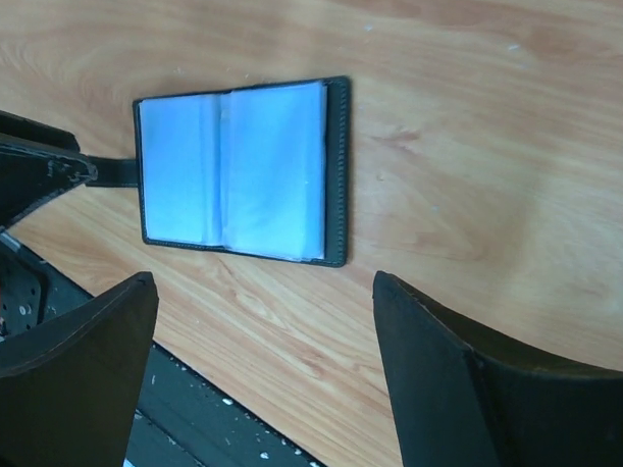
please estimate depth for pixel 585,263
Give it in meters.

0.206 m.

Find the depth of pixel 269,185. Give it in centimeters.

25.5 cm.

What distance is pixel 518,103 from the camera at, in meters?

0.206 m.

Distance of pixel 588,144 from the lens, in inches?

7.8 in.

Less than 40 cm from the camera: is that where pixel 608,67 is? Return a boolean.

True

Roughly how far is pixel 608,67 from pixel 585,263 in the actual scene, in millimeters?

82 mm.

